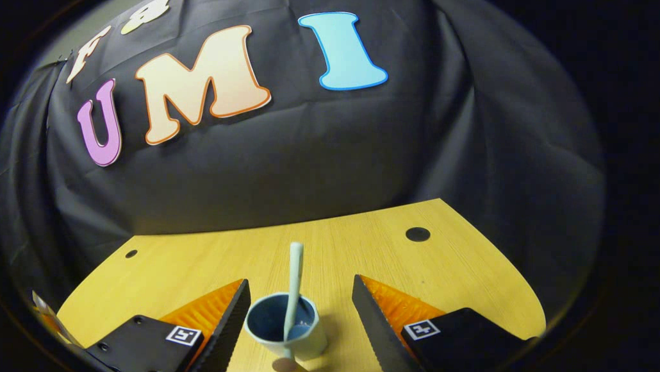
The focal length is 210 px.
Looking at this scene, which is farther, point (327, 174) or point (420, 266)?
point (327, 174)

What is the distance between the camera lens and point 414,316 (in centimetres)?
8.3

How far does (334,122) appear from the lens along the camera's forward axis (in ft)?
1.50

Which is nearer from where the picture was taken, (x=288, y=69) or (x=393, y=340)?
(x=393, y=340)

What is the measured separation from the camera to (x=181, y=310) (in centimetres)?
7.2

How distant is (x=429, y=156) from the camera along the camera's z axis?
54.4 centimetres

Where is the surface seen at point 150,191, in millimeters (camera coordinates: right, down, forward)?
(-514, 11, 427)

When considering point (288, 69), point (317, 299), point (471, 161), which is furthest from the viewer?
point (471, 161)

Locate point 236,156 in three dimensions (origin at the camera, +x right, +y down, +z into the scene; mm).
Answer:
(-224, -84, 456)

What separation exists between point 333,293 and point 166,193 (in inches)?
20.97

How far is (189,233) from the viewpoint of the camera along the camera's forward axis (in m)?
0.52

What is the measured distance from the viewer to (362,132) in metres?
0.48

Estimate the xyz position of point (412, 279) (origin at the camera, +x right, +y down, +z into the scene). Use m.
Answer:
(0.144, 0.171, 0.289)

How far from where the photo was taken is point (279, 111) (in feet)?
1.42

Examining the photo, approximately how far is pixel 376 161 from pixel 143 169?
64.7 cm

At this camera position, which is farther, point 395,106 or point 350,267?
point 395,106

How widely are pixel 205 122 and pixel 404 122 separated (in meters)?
0.50

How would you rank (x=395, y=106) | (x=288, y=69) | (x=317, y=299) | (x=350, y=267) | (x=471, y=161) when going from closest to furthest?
(x=317, y=299)
(x=350, y=267)
(x=288, y=69)
(x=395, y=106)
(x=471, y=161)

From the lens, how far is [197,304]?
8.3 cm

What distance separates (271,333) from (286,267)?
18.4 centimetres

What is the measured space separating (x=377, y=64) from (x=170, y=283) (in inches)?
30.31

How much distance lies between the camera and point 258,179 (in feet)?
1.60

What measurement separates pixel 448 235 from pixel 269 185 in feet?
1.45
